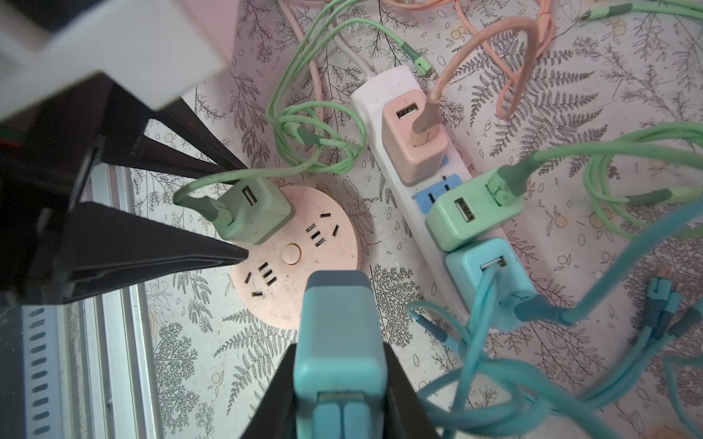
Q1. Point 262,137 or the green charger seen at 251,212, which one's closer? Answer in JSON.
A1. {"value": "green charger seen at 251,212"}

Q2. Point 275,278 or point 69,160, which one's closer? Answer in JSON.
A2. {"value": "point 69,160"}

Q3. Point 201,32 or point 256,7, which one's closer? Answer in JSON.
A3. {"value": "point 201,32"}

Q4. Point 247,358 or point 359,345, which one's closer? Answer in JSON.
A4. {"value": "point 359,345"}

